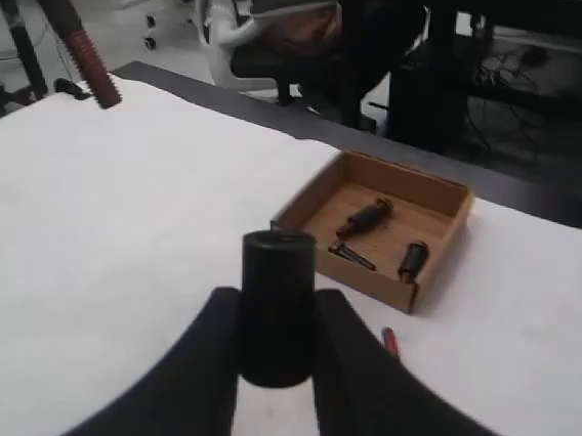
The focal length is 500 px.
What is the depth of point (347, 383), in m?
0.079
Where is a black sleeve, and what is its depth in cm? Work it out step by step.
Position in the image: (277, 303)
Endpoints: (274, 388), (279, 230)
Apparent size = sqrt((279 - 274)**2 + (388 - 230)**2) = 158 px
True size ~ 3.6 cm
Distance from the camera = focal length * true size / apparent size = 500 * 3.6 / 158 = 11.4 cm
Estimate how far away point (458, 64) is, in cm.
180.7
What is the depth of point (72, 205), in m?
0.598
